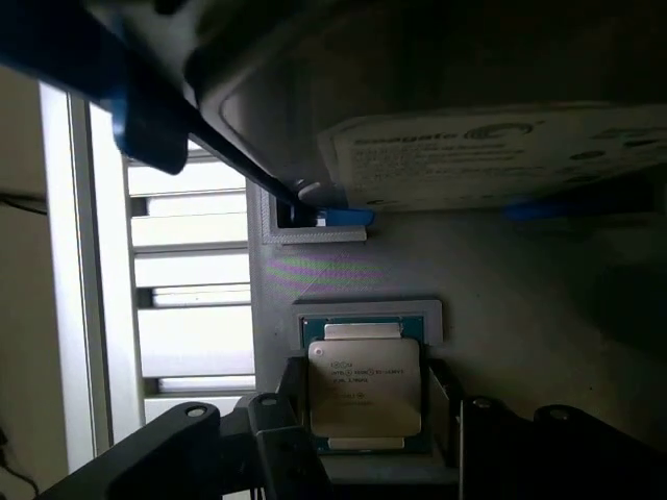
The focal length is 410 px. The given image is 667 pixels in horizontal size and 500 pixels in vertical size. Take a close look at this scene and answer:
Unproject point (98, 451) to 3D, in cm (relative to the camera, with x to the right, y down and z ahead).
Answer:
(-10.5, 8.9, 18.2)

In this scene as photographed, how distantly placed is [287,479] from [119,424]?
0.478ft

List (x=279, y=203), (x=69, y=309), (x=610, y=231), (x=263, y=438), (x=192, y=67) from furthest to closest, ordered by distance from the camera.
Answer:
(x=69, y=309) → (x=610, y=231) → (x=279, y=203) → (x=263, y=438) → (x=192, y=67)

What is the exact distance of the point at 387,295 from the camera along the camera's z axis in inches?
6.51

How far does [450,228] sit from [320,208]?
54 millimetres

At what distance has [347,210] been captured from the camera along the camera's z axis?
0.151 metres

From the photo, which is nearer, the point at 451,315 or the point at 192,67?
the point at 192,67

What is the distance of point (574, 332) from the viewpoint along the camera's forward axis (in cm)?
16.2

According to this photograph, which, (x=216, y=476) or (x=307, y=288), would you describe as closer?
(x=216, y=476)

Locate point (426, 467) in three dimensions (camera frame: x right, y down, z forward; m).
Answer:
(0.035, 0.080, 0.153)

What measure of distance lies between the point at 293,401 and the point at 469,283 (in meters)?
0.087

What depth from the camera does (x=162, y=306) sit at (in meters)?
0.182

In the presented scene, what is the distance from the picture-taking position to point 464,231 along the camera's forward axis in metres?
0.163

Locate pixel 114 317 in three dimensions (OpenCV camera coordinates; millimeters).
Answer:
(-97, 28, 181)

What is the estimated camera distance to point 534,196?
13.0cm

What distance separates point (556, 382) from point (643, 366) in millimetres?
34

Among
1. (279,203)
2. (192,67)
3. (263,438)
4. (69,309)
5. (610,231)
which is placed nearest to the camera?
(192,67)

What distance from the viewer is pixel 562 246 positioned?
16.1cm

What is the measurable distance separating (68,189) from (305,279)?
112 millimetres

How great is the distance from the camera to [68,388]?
7.15 inches

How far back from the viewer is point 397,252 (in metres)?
0.165

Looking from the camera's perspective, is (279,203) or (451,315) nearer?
(279,203)

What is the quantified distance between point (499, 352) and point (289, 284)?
0.293 ft
